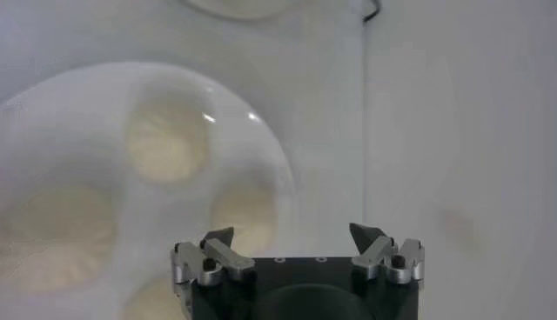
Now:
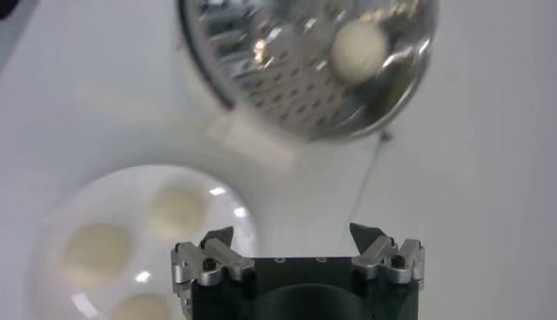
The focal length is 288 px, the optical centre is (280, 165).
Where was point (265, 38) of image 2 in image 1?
out of view
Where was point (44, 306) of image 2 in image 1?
out of view
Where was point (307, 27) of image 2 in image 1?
out of view
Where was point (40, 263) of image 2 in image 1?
out of view
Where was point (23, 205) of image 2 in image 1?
out of view
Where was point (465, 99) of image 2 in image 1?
out of view
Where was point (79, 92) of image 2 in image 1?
out of view
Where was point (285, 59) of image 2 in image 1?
out of view
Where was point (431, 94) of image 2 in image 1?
out of view
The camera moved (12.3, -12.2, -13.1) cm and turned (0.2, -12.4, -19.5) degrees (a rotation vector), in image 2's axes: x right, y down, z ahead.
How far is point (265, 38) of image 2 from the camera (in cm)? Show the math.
In image 1: out of view, so can't triangulate
Estimated depth: about 33.5 cm
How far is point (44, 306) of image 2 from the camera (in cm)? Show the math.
In image 1: out of view, so can't triangulate
Estimated depth: about 38.5 cm
